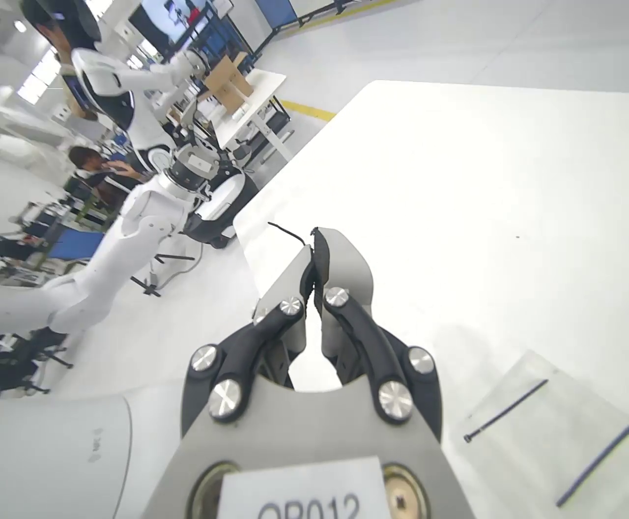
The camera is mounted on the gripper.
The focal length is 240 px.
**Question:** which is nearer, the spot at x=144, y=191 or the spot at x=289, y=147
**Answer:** spot at x=144, y=191

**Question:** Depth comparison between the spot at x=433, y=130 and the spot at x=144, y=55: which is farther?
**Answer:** spot at x=144, y=55

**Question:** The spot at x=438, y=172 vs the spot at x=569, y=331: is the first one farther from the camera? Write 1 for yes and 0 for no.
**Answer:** 1

